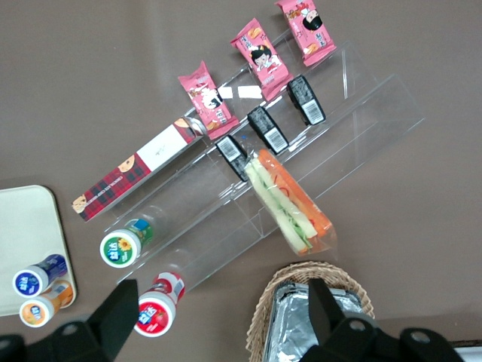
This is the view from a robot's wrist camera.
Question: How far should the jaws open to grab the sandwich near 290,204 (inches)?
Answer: 1.9 inches.

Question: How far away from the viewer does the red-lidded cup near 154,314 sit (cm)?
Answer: 36.6 centimetres.

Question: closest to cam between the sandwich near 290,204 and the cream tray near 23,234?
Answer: The sandwich.

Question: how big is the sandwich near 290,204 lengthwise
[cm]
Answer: 15.6 centimetres.

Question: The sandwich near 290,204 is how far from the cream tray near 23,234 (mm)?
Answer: 577 millimetres.

